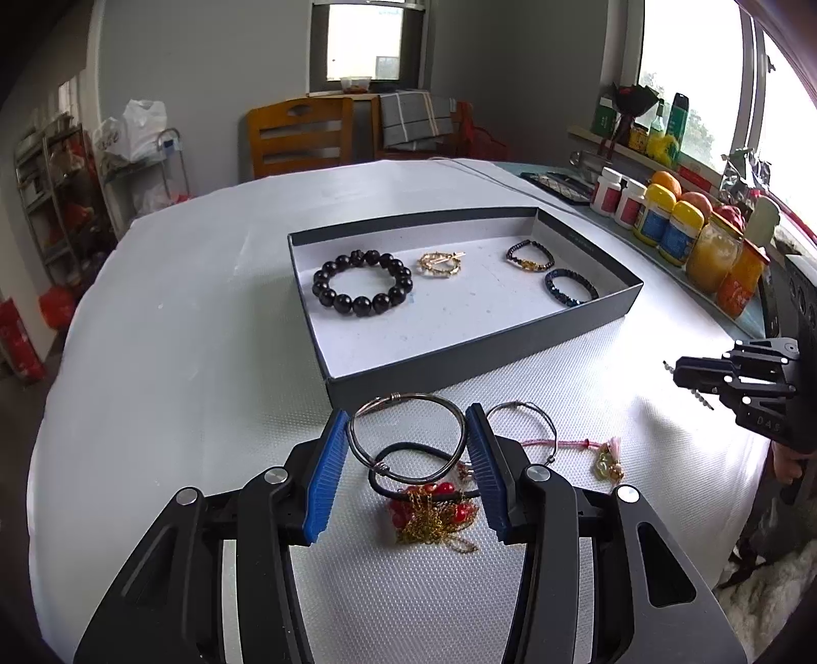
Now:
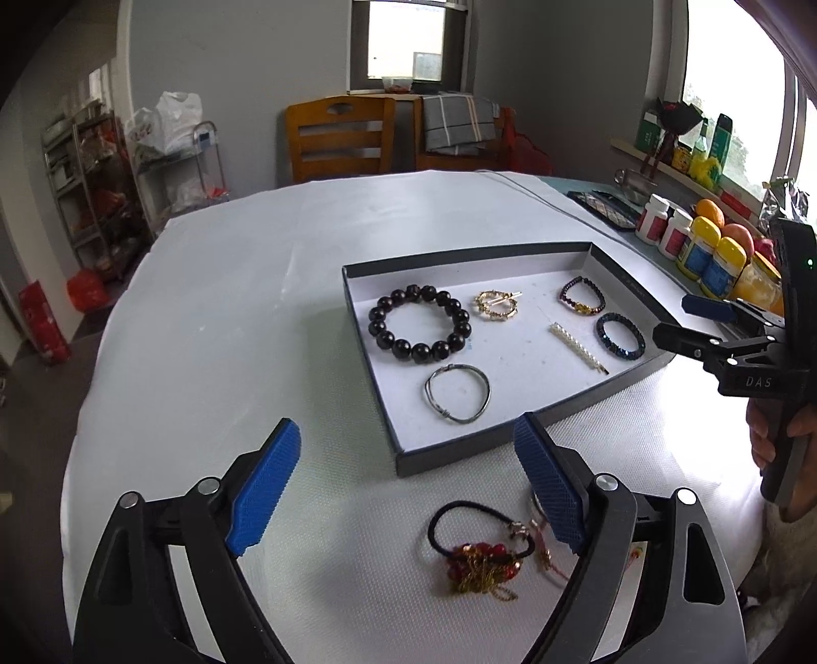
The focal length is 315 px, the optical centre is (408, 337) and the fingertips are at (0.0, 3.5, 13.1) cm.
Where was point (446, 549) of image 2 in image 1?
[389, 491]
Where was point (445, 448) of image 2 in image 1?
[376, 374]
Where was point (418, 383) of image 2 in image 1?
[359, 333]
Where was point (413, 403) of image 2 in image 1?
[352, 349]
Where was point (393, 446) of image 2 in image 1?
[324, 376]
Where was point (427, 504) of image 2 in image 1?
[367, 446]
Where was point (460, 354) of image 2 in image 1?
[402, 307]
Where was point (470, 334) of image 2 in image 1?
[411, 288]
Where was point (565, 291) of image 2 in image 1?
[511, 252]
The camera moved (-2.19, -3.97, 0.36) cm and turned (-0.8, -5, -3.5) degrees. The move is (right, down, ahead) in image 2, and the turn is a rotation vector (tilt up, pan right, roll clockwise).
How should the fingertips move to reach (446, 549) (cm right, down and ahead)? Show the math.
Same point in image 1: (389, 491)
Lens distortion: too large to triangulate
Estimated depth ≈ 13.7 cm
Right of the camera ≈ 2.0 cm
Down from the camera ≈ 11.1 cm
From the fingertips = (right, down, depth) − fingertips = (2.0, 11.1, 13.7) − (0.0, 3.5, 13.1) = (2.0, 7.6, 0.6) cm
Between the fingers? no
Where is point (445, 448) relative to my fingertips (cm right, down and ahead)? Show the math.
Same point in image 1: (376, 374)
Lens distortion: small
With the camera's turn undone = (376, 374) rotated by (0.8, 5, 3.5) degrees = (402, 368)
Disparity in y = 368 − 448 = -80 px
Pixels from centre = 368 − 337 = 31 px
Depth = (focal length × move down − pixels from centre × move ahead) / disparity = (315 × (-3.97) − 31 × 0.36) / (-80) = (-1250.55 − 11.16) / (-80) = -1261.71 / (-80) = 15.8 cm
Right of the camera ≈ 1.9 cm
Down from the camera ≈ 5.8 cm
From the fingertips = (right, down, depth) − fingertips = (1.9, 5.8, 15.8) − (0.0, 3.5, 13.1) = (1.9, 2.3, 2.7) cm
Between the fingers? no
